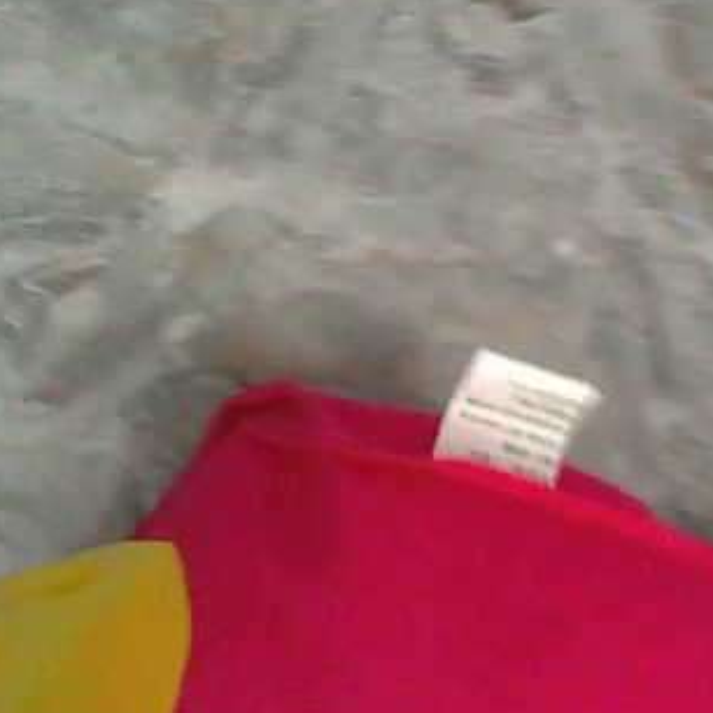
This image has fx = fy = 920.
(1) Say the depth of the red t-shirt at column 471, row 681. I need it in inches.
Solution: I'd estimate 7.2 in.
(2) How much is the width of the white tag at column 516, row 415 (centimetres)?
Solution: Around 2.9 cm, I'd say.
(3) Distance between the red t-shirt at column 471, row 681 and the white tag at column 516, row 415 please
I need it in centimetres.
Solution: About 5.6 cm, straight-line.
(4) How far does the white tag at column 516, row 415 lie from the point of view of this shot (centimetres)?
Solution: I'd say 20.7 cm.
